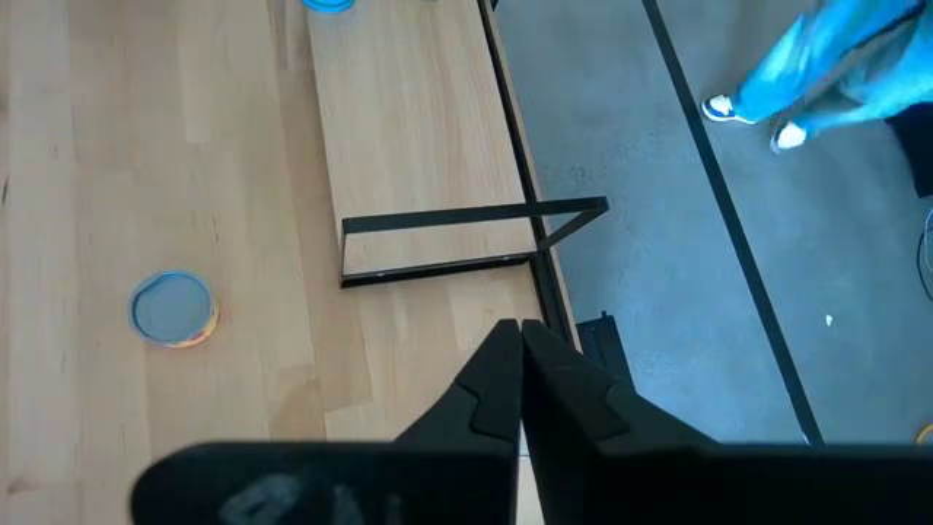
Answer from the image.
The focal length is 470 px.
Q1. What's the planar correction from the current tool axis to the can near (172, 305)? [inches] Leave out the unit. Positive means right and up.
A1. -10.3, -4.8

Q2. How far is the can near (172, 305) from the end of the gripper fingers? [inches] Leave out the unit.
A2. 15.5

